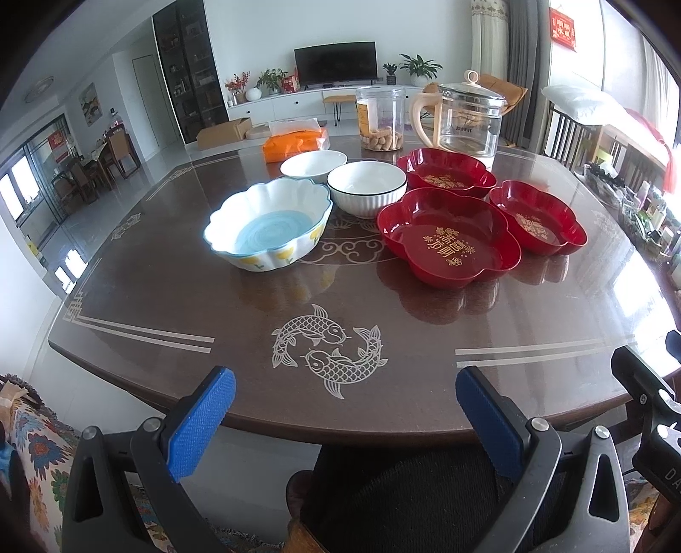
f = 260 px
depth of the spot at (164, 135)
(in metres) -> Approximately 3.064 metres
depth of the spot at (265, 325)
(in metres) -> Approximately 0.272 metres
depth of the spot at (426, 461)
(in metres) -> Approximately 0.191 metres
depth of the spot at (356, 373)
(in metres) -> Approximately 0.231 metres
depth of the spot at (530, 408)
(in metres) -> Approximately 0.184 metres
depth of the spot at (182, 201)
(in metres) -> Approximately 0.503 metres
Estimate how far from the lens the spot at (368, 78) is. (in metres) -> Approximately 2.117 metres
